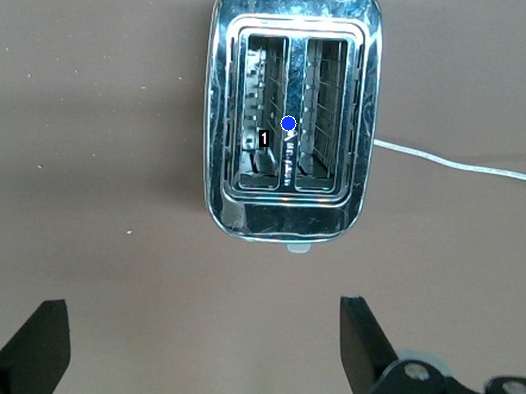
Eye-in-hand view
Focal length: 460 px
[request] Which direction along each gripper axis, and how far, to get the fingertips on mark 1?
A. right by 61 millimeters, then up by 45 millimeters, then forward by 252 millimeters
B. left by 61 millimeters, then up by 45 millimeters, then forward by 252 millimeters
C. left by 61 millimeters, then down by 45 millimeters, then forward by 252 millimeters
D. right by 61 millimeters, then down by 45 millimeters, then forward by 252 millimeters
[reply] A
